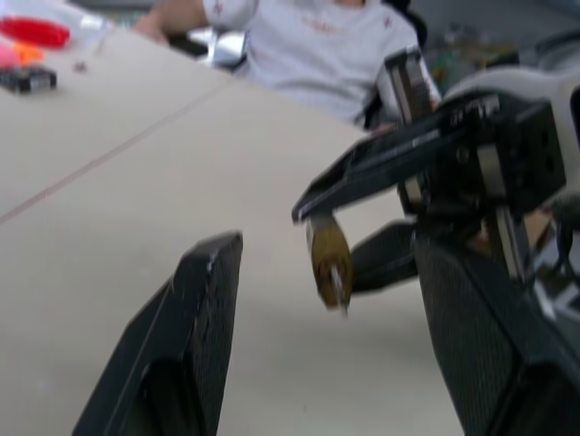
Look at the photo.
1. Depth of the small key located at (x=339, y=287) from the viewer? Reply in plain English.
About 112 millimetres from the camera.
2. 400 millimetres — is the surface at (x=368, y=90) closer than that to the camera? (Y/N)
N.
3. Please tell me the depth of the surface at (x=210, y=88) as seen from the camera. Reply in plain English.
Depth: 540 millimetres.
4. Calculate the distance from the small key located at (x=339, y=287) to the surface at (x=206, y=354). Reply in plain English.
Just about 53 millimetres.
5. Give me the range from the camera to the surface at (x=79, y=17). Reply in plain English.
Maybe 569 millimetres.
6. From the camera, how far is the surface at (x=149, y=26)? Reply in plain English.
725 millimetres or so.
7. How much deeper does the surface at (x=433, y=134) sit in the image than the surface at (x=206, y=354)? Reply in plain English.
It's 61 millimetres farther away.
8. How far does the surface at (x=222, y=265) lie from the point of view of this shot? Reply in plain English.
84 millimetres.
